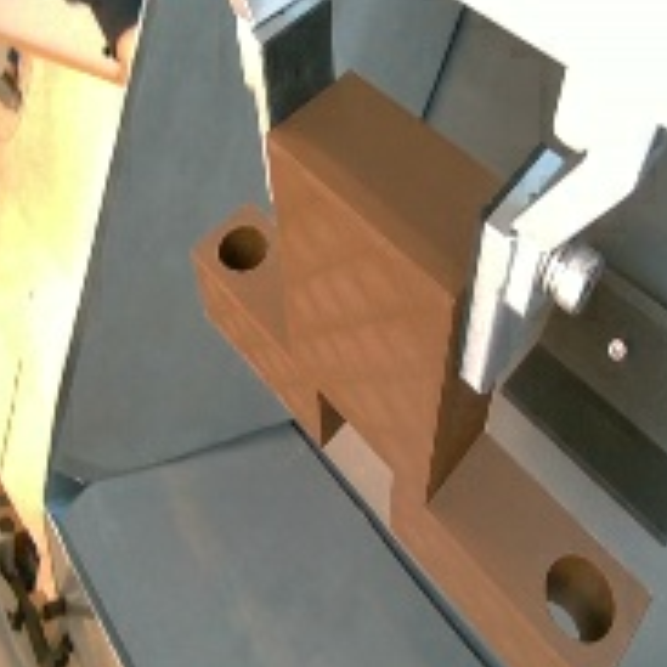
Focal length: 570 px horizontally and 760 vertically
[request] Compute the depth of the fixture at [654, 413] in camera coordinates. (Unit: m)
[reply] ~0.343 m
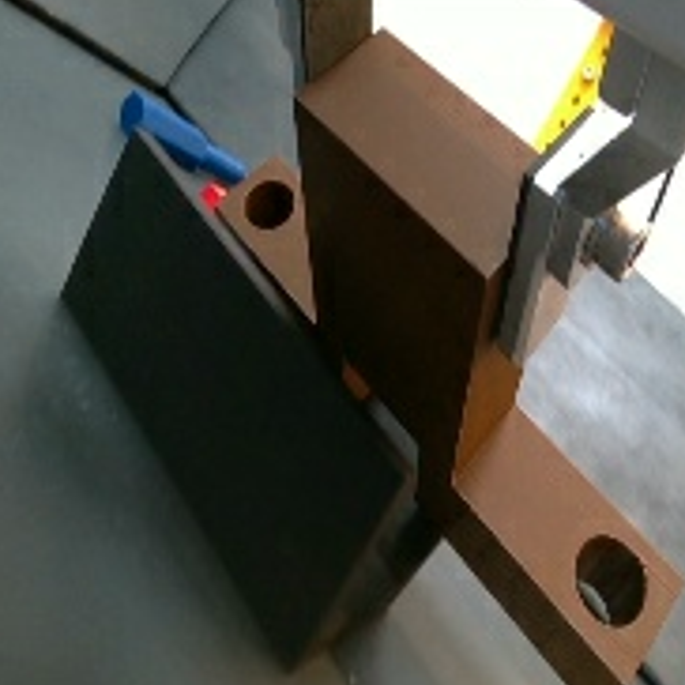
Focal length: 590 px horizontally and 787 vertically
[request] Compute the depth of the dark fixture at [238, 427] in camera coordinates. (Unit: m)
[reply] ~0.157 m
